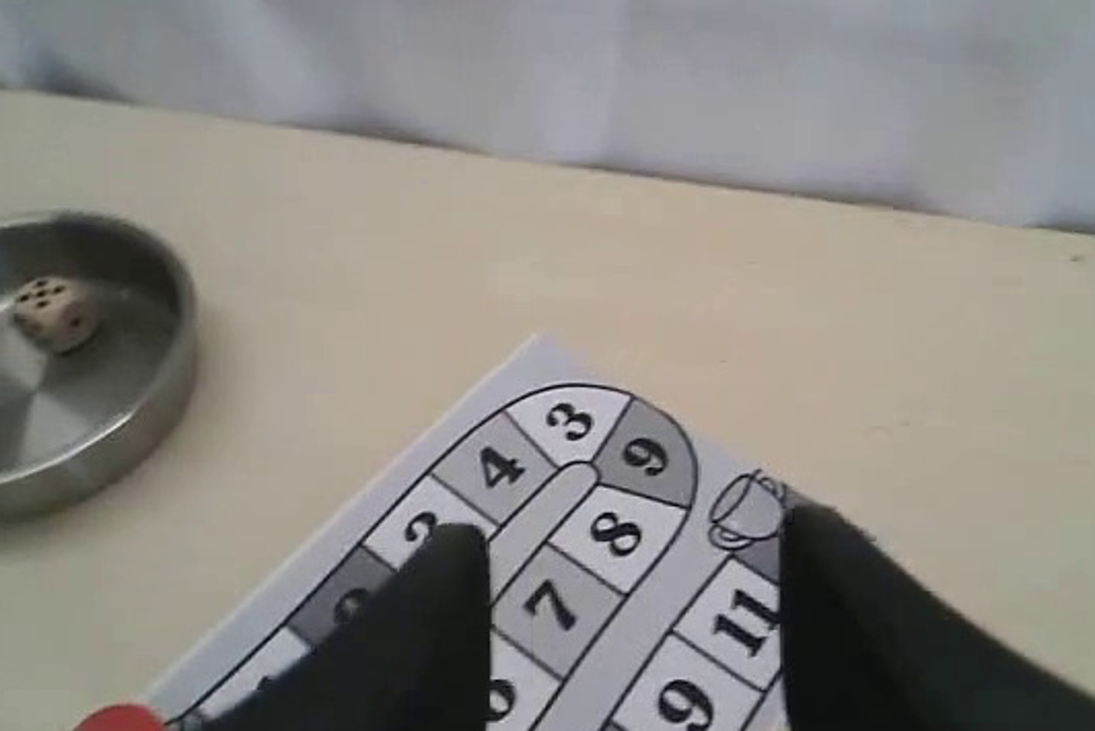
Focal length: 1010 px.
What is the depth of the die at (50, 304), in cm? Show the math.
Actual size ≈ 3.8 cm
Edges: (35, 281), (77, 344)
Size in the image = √((77 - 35)² + (344 - 281)²) = 76 px
Distance = focal length × actual size / size in the image = 1010 × 3.8 / 76 = 50.5 cm
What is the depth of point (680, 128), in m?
0.609
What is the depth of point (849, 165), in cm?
60.4
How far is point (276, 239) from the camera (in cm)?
59.6
